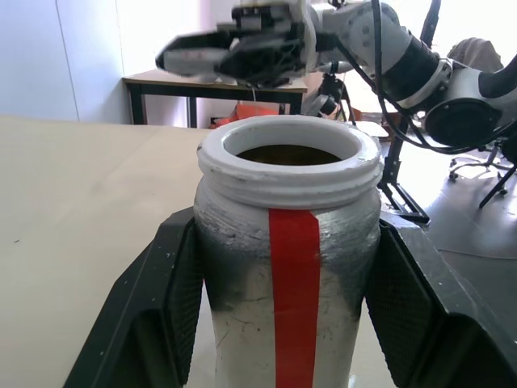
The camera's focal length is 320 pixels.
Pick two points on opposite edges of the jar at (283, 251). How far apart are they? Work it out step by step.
Real size: about 4.1 cm
Edges: (201, 251), (375, 251)
Size in pixels = 375 - 201 = 174 px
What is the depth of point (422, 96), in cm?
33.1
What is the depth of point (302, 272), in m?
0.065
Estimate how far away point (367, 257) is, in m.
0.072
